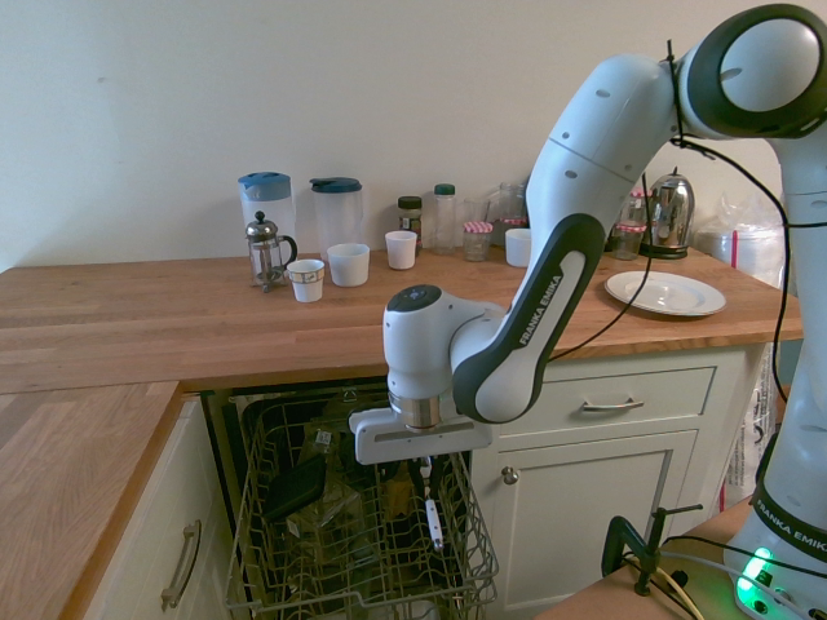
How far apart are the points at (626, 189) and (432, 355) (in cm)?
29.1
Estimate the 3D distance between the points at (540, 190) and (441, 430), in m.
0.360
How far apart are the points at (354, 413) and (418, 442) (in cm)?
9.9
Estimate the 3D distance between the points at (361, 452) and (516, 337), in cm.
30.6
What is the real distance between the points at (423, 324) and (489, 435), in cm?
22.1
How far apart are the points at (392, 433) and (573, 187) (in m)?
0.403
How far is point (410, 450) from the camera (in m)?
0.737
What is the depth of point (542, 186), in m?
0.562
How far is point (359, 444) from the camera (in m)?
0.722
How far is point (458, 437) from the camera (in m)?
0.737
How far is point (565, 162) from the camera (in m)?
0.544
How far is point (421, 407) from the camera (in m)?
0.674
